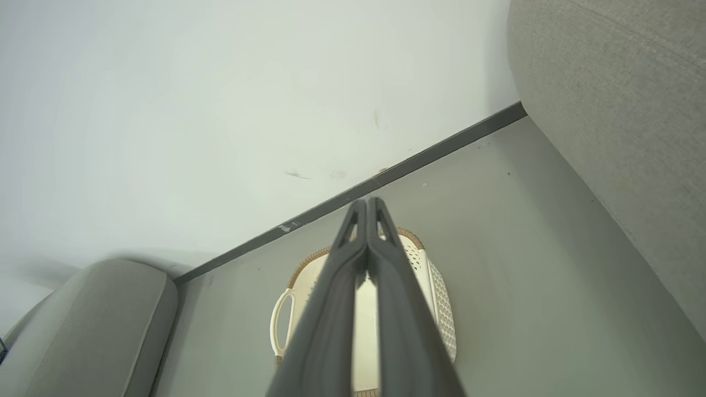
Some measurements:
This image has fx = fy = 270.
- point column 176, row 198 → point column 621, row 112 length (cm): 87
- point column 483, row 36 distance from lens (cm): 45
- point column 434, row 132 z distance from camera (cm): 60
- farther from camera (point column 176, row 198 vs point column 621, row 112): point column 176, row 198
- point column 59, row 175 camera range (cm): 64
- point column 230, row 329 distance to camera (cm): 78
